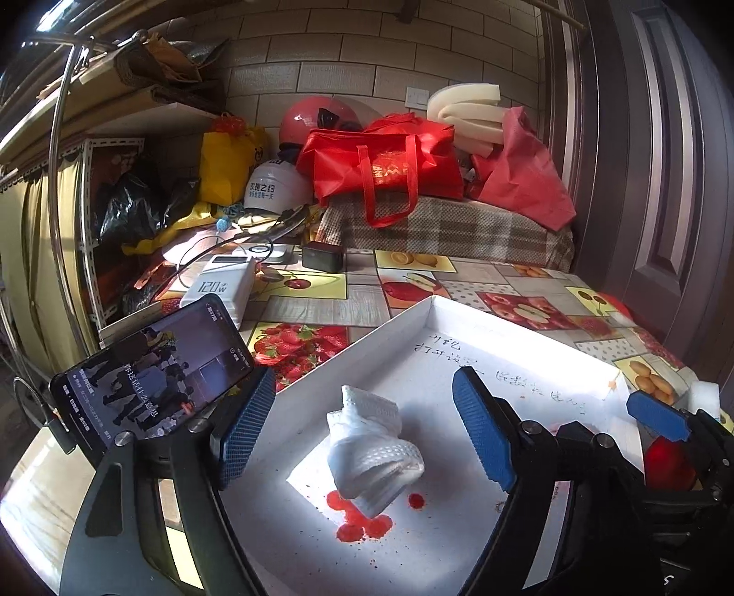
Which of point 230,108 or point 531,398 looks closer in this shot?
point 531,398

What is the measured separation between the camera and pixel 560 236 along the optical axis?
632mm

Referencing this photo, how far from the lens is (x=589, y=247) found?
0.665 m

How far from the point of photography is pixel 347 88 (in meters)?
0.785

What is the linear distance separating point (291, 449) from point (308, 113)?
2.599ft

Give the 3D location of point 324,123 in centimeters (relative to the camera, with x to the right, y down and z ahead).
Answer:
(-10.5, -47.6, 64.3)

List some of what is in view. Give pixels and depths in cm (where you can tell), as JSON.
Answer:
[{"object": "white cloth roll", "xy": [374, 451]}, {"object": "white tray", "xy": [474, 353], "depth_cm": 28.5}]

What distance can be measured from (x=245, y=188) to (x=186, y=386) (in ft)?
2.364

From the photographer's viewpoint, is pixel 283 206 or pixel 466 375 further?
pixel 283 206

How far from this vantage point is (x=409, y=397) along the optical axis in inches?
8.72

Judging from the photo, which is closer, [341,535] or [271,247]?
[341,535]

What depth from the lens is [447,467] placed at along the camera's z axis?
160 millimetres

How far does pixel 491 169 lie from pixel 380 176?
0.370 m

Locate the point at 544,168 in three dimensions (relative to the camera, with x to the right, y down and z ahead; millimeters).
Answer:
(496, -366, 596)

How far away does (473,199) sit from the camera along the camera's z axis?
73.7 cm

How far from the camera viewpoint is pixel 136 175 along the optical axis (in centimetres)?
60.9

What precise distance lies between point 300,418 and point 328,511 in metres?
0.069

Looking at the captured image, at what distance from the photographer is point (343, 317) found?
0.336 metres
